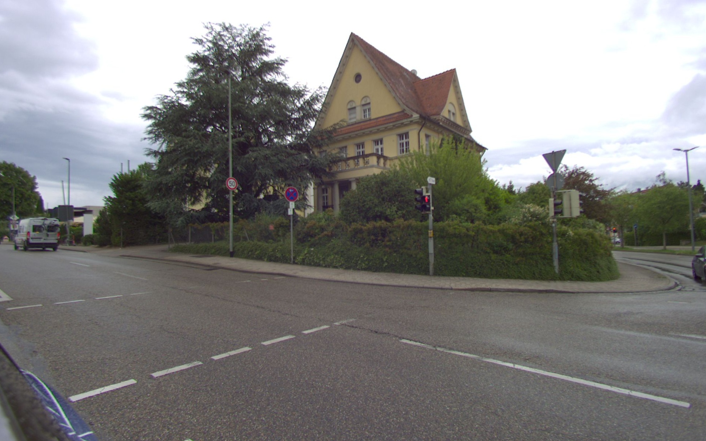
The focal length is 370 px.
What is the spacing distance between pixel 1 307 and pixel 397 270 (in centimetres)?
1003

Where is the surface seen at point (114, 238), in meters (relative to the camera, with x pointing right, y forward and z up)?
(-18.64, 28.44, -1.38)

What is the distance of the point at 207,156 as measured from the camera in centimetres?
2078

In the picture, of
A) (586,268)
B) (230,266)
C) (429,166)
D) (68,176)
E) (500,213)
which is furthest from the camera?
(68,176)

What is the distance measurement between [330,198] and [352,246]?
18.2m

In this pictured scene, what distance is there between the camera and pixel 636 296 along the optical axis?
32.2 ft

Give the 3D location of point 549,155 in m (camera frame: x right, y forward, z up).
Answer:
(6.85, 12.95, 2.23)

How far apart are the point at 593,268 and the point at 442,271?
566 centimetres

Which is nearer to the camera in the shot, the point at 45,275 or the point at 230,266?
the point at 45,275

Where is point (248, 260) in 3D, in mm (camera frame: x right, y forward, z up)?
(-4671, 16399, -1747)

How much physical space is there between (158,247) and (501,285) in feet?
90.0

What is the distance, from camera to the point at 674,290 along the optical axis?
11.6 m

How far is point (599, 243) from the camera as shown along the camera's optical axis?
14.1 meters

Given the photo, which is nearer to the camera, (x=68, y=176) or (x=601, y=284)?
(x=601, y=284)

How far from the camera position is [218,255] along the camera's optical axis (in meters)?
18.4

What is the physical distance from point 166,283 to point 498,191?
18.4 meters

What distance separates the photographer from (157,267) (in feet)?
48.7

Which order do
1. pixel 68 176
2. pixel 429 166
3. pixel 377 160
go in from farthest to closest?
pixel 68 176
pixel 377 160
pixel 429 166

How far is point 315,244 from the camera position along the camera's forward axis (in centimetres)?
1489

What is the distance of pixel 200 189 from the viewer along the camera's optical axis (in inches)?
1022

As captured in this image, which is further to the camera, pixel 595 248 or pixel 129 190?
pixel 129 190

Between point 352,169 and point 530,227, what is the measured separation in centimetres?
1673

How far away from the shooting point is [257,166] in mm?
21147
